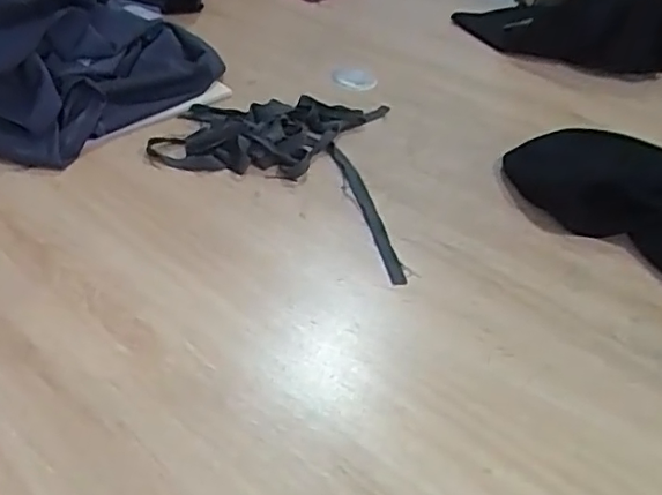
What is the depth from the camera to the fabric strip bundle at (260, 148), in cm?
73.6
